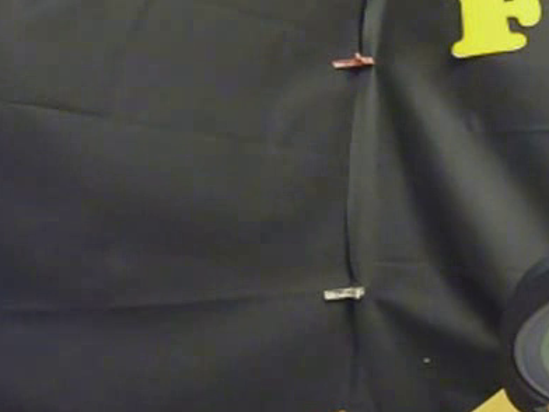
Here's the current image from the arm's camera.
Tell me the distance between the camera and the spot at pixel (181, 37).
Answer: Approx. 90.7 centimetres.
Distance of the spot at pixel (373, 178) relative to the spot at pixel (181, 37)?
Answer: Approx. 61.2 centimetres.
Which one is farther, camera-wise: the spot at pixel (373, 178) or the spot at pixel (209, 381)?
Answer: The spot at pixel (373, 178).
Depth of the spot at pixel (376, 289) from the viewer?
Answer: Approx. 109.6 centimetres.
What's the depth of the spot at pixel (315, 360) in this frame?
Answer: Approx. 104.4 centimetres.
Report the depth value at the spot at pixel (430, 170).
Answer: Approx. 98.6 centimetres.
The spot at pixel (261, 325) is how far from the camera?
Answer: Approx. 97.8 centimetres.
